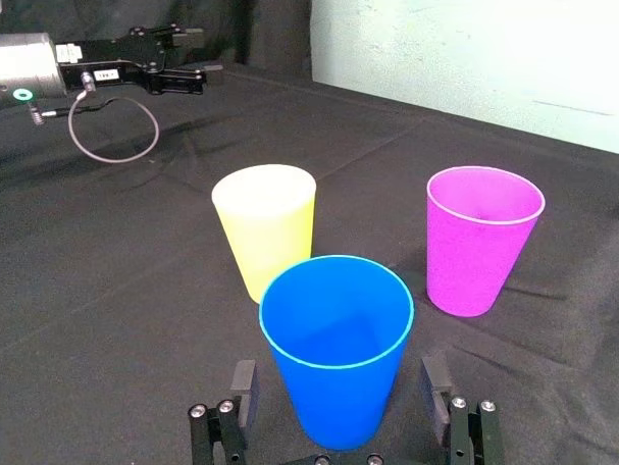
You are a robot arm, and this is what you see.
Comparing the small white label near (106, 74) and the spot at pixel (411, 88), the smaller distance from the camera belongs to the small white label near (106, 74).
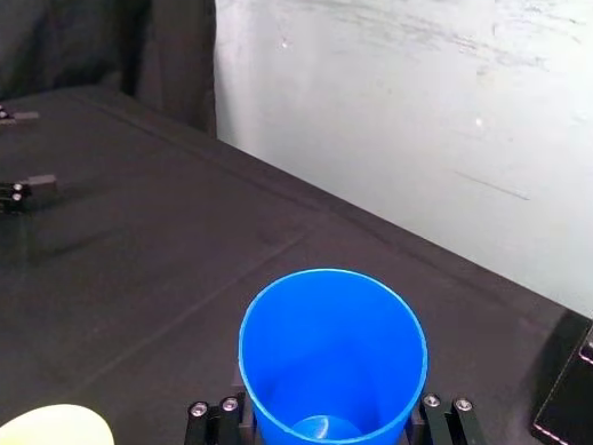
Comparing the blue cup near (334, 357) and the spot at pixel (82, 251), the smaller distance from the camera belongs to the blue cup near (334, 357).
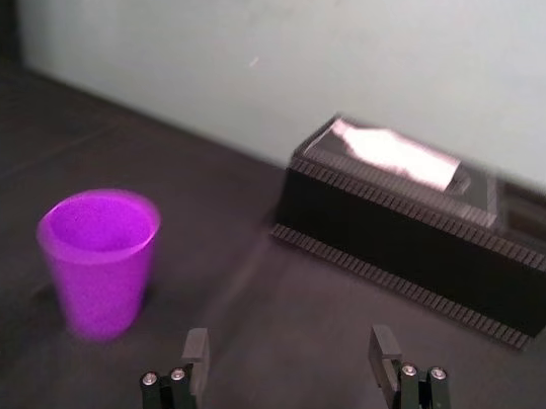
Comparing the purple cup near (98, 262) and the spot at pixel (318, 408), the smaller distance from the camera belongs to the purple cup near (98, 262).
